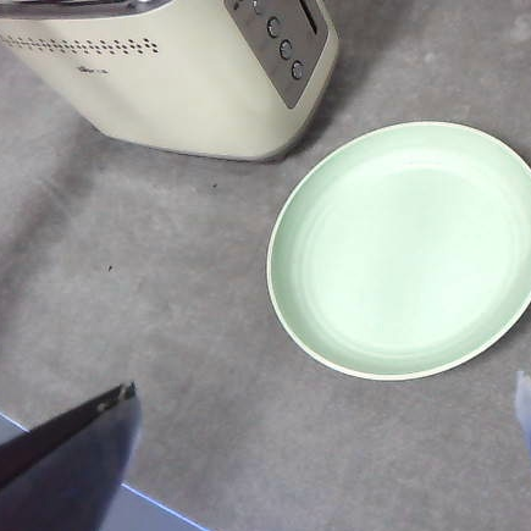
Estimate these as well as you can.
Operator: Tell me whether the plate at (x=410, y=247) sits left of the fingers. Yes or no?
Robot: no
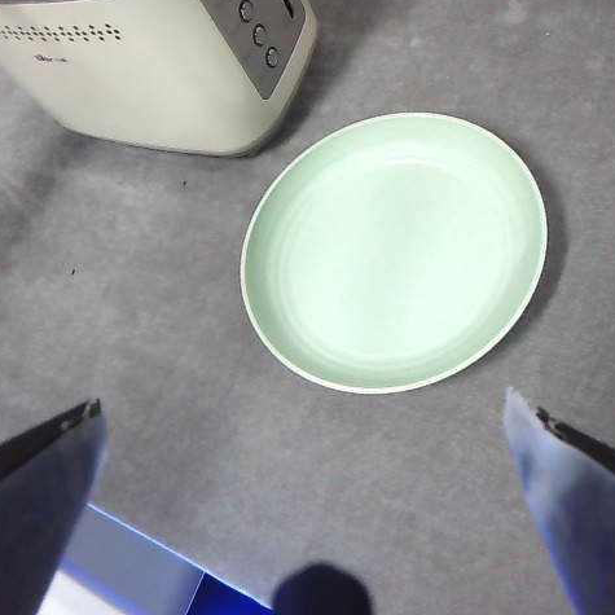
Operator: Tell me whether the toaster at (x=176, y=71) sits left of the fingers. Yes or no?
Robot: yes
